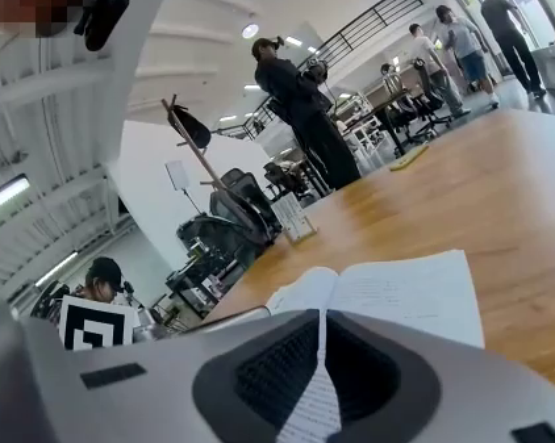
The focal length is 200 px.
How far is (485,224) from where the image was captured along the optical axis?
160 mm

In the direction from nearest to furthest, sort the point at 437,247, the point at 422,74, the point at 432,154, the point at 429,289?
1. the point at 429,289
2. the point at 437,247
3. the point at 432,154
4. the point at 422,74

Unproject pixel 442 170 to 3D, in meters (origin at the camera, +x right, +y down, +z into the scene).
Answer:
(0.372, -0.118, 0.347)

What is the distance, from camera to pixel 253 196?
8.867ft

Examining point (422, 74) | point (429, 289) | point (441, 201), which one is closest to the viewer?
point (429, 289)

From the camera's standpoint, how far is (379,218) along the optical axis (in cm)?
38.1

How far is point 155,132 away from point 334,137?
12.254ft

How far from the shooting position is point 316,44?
467.6 cm

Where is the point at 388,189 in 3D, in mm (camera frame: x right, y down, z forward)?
(300, -86, 480)

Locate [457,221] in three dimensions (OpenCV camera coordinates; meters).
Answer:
(0.243, 0.002, 0.203)

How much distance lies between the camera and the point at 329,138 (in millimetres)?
1416

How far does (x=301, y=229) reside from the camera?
0.616 metres

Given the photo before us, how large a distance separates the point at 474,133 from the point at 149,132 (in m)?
4.567

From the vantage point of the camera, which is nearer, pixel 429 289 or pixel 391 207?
pixel 429 289

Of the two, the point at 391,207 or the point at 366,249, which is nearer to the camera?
the point at 366,249

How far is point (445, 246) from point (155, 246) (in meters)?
3.353

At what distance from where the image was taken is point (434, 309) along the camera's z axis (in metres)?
0.142

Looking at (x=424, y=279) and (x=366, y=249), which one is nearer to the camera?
(x=424, y=279)

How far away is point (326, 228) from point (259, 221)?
457 millimetres

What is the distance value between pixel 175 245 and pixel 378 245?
3.274 metres

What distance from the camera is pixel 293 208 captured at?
61.7 centimetres

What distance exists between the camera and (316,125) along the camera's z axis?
140.9cm

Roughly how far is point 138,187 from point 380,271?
11.814ft
